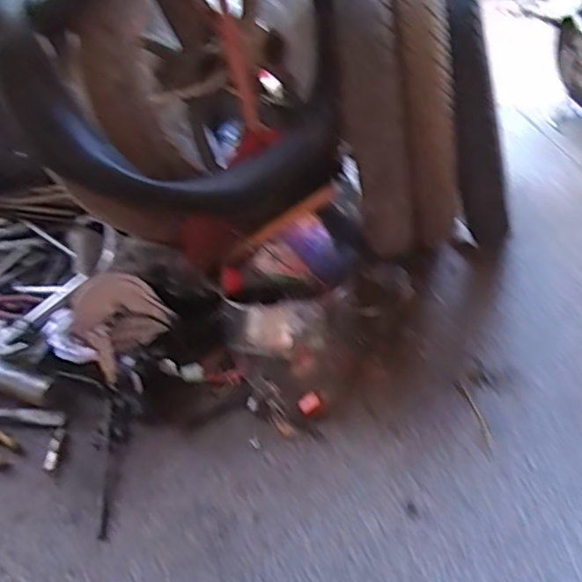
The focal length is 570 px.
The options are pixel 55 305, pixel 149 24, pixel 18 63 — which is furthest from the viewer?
pixel 55 305

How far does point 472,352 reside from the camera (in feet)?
3.196

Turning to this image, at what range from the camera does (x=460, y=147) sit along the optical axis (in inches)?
36.59

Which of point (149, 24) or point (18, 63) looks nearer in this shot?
point (18, 63)

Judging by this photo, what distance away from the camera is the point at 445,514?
0.818m

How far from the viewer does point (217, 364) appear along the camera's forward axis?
995 millimetres

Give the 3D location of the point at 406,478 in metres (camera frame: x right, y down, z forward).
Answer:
(0.167, 0.264, 0.854)

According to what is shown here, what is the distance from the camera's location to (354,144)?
0.795 meters

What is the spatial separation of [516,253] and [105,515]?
85.7 centimetres

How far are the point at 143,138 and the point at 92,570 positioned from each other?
1.915 feet

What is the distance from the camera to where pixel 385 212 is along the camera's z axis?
0.871 m

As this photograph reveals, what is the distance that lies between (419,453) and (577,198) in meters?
0.690

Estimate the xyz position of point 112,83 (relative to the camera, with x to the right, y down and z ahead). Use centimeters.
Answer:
(-23.5, -27.5, 74.7)

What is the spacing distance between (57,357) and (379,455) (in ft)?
1.769

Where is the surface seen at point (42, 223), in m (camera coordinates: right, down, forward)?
(-0.511, -0.146, 1.228)

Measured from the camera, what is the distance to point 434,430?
35.33 inches

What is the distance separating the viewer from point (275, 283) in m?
0.985

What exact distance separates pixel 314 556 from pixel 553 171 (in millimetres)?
962

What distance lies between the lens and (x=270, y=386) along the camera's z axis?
0.929m

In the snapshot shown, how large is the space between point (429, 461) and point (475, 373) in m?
0.174

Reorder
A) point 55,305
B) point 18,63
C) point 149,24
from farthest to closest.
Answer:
point 55,305
point 149,24
point 18,63

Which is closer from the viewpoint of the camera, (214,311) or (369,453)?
(369,453)

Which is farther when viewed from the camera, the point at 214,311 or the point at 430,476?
the point at 214,311
